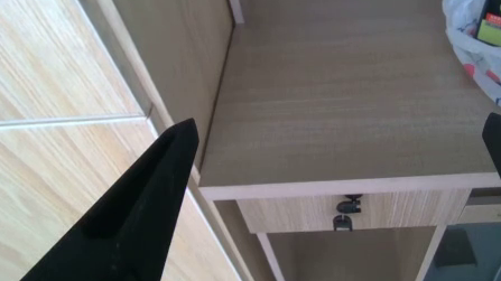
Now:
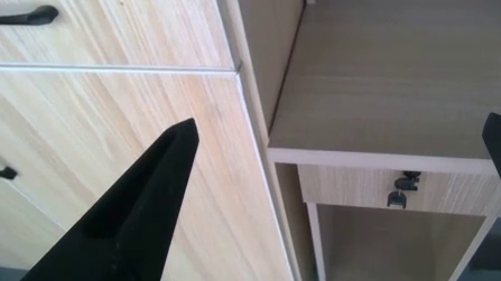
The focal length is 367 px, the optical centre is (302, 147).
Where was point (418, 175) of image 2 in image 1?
[359, 197]
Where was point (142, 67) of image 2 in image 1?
[40, 121]
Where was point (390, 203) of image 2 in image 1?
[336, 226]
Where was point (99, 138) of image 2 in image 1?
[10, 196]
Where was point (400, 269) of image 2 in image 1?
[367, 278]
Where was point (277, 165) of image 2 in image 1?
[215, 202]
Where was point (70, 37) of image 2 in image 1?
out of view
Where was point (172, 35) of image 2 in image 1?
[65, 85]
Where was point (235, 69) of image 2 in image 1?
[145, 114]
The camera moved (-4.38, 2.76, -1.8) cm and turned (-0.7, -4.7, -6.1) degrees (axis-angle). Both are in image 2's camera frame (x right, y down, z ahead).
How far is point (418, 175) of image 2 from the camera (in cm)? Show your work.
Match in image 1: (359, 197)
Lens distortion: small
With the camera's turn undone = (359, 197) rotated by (0.7, 4.7, 6.1) degrees = (385, 201)
Shift in x = 385 - 418 = -33 px
Pixels from centre = 385 - 302 = 83 px
Depth = (focal length * move right - pixels from centre * move ahead) / shift = (367 * (-4.38) - 83 * (-1.8)) / (-33) = (-1607.46 - (-149.4)) / (-33) = -1458.06 / (-33) = 44.2 cm
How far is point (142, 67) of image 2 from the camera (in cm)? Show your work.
Match in image 1: (40, 121)
Lens distortion: small
With the camera's turn undone = (40, 121) rotated by (0.7, 4.7, 6.1) degrees = (87, 93)
Shift in x = 87 - 142 = -55 px
Pixels from centre = 87 - 302 = -215 px
Depth = (focal length * move right - pixels from centre * move ahead) / shift = (367 * (-4.38) - (-215) * (-1.8)) / (-55) = (-1607.46 - 387) / (-55) = -1994.46 / (-55) = 36.3 cm
